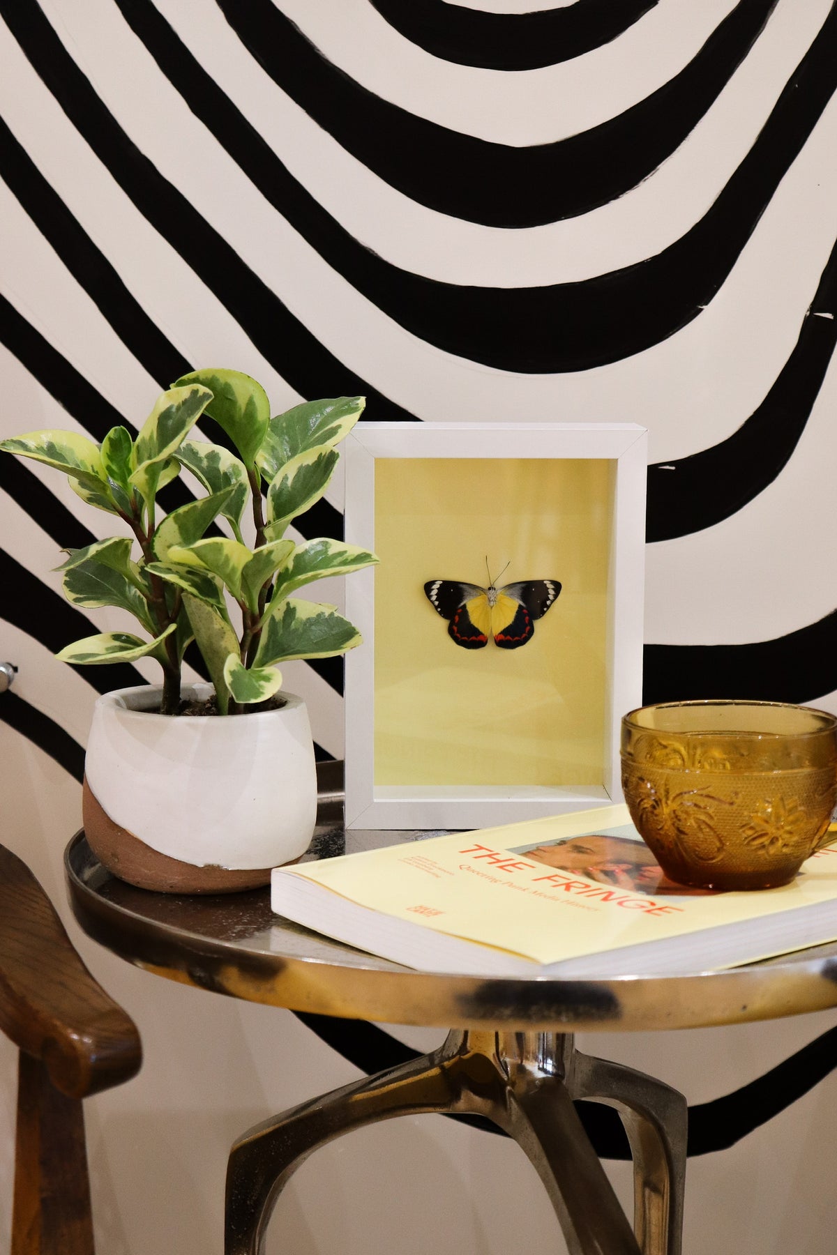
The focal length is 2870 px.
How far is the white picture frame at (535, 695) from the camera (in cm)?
146.4
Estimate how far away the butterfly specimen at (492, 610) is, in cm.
149.3
